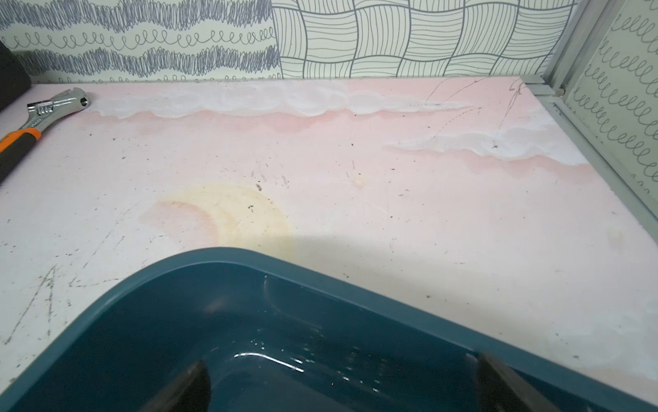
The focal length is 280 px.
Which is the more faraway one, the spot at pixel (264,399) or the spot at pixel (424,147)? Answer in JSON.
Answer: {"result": "spot at pixel (424,147)"}
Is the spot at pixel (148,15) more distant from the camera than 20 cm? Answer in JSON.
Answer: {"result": true}
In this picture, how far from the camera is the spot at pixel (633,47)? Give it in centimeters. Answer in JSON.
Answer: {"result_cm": 30.1}
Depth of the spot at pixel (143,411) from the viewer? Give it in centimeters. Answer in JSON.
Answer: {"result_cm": 7.2}
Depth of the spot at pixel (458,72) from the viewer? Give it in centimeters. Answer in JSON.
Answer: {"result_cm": 40.1}
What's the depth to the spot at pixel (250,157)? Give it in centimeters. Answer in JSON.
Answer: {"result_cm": 27.7}
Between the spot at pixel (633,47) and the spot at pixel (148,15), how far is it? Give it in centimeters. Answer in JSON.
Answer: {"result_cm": 57.2}
